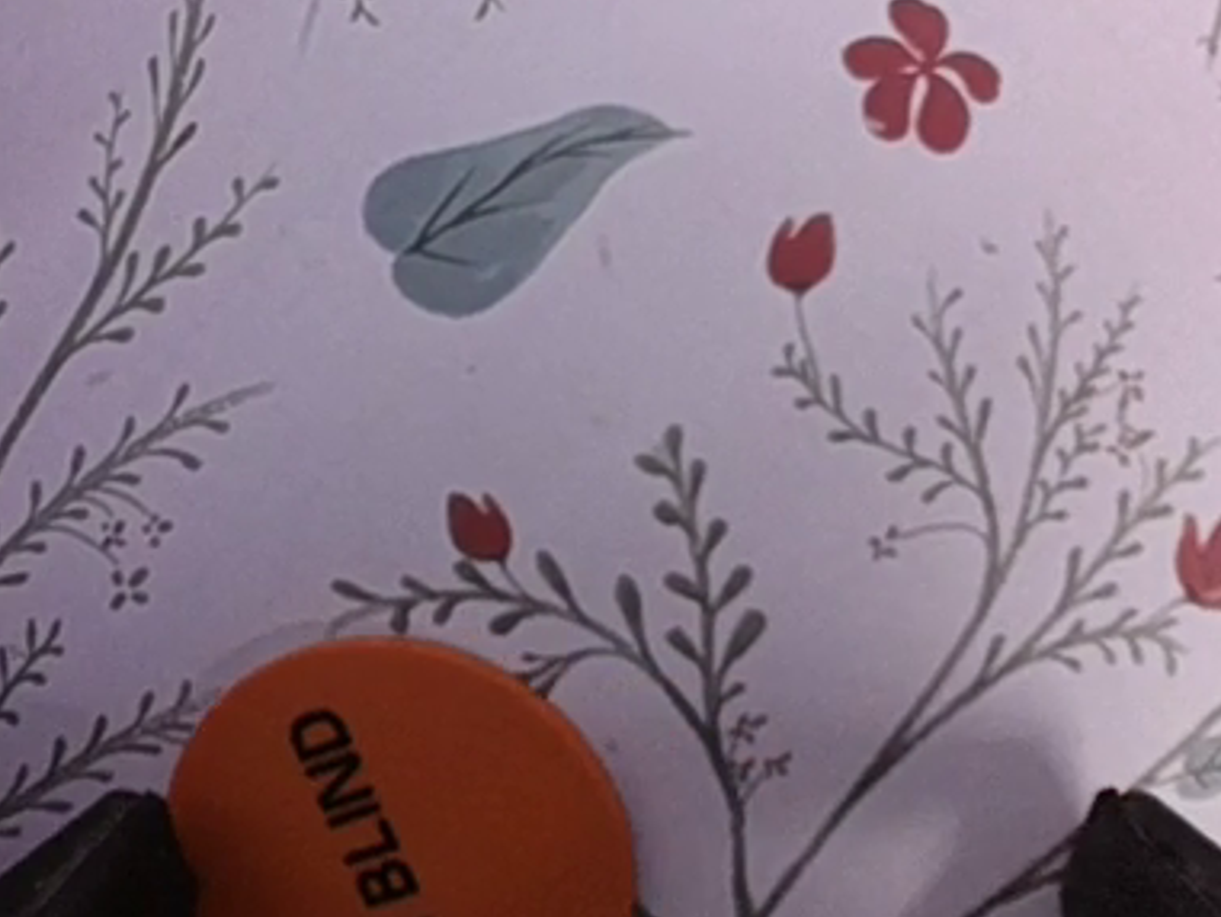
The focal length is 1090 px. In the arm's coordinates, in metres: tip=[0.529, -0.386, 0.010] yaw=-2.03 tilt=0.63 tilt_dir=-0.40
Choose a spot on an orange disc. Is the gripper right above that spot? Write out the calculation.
Orange disc: at (408, 838)
Where the gripper would land: (626, 860)
Gap right in the picture ≈ -0.021 m
Gap up in the picture ≈ 0.001 m
Picture right, in the arm's axes = (cos(yaw), sin(yaw)) = (cos(-2.03), sin(-2.03)) = (-0.443, -0.896)
Picture up, in the arm's axes = (-sin(yaw), cos(yaw)) = (0.896, -0.443)
Move = gap right × picture right + gap up × picture up = -0.021 × (-0.443, -0.896) + 0.001 × (0.896, -0.443) = (0.010, 0.018) m
Goal = tip + move = (0.529, -0.386) + (0.010, 0.018) = (0.539, -0.368) m
Distance to move = √(0.010² + 0.018²) = 0.021 m
Lined up (within 0.02 m)? 0.021 ≥ 0.02, so no
